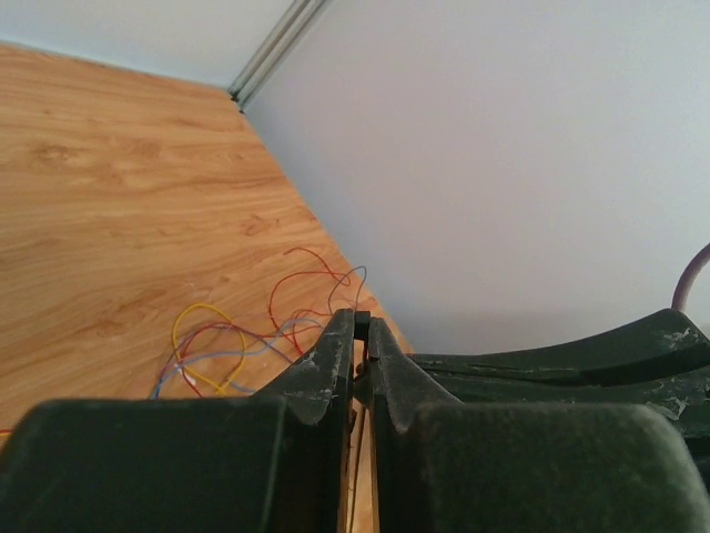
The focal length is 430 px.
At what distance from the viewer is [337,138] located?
2.515 feet

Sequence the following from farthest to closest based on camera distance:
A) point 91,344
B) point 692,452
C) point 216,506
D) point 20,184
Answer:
1. point 20,184
2. point 91,344
3. point 692,452
4. point 216,506

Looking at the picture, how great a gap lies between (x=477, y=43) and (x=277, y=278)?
1.492 feet

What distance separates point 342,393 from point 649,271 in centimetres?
66.5

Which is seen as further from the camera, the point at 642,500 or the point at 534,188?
the point at 534,188

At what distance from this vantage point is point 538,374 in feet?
0.493

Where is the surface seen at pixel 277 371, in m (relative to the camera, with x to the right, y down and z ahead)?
(-0.092, 0.110, 0.474)

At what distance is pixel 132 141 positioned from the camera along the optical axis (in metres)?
0.516

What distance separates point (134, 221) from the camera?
0.451 m

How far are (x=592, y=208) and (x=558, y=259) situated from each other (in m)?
0.088

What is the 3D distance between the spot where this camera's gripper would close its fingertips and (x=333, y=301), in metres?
0.482

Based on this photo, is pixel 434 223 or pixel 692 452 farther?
pixel 434 223

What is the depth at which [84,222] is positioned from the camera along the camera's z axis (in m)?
0.406

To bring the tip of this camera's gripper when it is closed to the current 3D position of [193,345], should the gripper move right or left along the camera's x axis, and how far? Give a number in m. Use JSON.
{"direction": "left", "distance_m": 0.161}

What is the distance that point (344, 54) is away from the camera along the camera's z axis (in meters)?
0.730

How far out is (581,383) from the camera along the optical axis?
0.148 m

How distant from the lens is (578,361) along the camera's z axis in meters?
0.154

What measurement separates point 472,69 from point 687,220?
368 mm

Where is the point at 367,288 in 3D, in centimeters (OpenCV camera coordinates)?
(1.0, 2.9, 72.4)

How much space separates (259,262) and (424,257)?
305 mm

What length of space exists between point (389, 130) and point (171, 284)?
0.449 meters

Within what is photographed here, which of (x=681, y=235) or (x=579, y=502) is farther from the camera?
(x=681, y=235)

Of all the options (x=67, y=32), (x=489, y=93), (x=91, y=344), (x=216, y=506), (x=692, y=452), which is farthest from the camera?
(x=489, y=93)

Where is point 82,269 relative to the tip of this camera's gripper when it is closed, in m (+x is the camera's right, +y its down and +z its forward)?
(-0.246, -0.020, 0.229)

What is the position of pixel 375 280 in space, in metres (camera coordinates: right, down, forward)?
(0.025, 0.018, 0.793)

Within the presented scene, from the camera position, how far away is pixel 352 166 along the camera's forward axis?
767 millimetres

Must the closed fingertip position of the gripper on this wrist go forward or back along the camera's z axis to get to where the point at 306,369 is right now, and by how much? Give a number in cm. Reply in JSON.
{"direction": "back", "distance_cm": 5.5}
